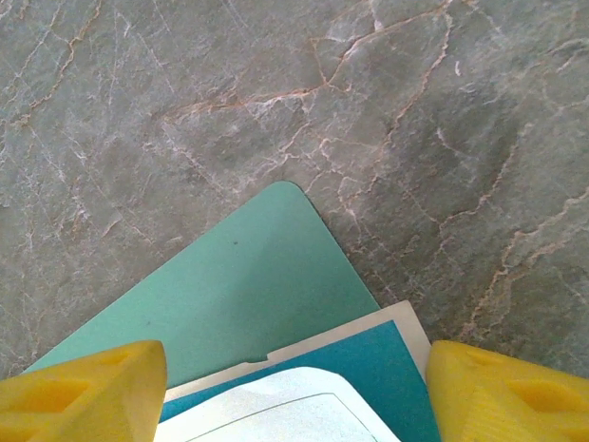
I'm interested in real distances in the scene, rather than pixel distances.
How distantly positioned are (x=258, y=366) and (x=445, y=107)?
0.087m

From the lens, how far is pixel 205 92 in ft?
0.335

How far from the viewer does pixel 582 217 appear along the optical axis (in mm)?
77

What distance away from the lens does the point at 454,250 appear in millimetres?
87

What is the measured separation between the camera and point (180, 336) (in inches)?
4.76

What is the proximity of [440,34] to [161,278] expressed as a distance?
103mm

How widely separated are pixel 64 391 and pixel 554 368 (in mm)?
105

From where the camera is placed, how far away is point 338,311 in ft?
0.328

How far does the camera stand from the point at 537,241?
0.080 m

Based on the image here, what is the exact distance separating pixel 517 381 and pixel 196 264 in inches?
3.40

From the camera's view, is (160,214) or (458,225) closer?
(458,225)

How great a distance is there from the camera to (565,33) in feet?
0.236

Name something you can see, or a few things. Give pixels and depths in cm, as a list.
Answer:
- grey marbled tabletop (416, 107): 8.4 cm

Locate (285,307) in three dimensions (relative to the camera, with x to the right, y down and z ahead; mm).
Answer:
(-3, 24, 105)

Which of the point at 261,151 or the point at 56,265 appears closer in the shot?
the point at 261,151

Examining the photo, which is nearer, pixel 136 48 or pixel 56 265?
pixel 136 48

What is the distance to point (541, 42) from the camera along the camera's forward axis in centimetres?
7.3

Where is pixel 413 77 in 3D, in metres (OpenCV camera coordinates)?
(0.027, -0.032, 0.083)
